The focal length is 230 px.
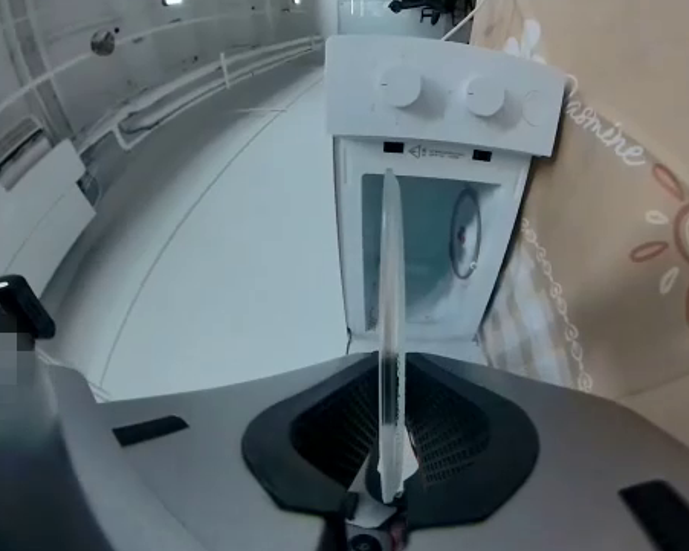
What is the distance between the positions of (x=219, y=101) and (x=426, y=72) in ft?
12.205

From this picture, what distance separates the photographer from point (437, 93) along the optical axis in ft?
0.511

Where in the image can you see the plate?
[388,350]

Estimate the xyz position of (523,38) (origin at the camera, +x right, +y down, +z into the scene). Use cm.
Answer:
(23.7, -33.6, 16.0)

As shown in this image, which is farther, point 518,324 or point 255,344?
point 255,344

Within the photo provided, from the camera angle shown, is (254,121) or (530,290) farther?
(254,121)

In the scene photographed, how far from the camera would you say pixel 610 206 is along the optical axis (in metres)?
0.105

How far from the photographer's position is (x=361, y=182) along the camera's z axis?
0.851ft

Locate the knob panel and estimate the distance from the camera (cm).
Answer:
(436,89), 15.4 cm

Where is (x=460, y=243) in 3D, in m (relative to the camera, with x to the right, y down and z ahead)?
(0.230, -0.061, 0.419)

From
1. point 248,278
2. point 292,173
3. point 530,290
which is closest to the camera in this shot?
point 530,290

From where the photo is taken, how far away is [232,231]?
1167mm

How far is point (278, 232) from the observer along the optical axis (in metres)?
1.118

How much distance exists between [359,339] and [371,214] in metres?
0.229

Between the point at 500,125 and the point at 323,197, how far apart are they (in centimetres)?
113.2

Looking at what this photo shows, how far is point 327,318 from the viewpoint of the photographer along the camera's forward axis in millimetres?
850

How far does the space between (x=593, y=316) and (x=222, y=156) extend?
2.189 meters

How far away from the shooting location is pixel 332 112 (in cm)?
18.9

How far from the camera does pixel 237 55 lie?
1.885m
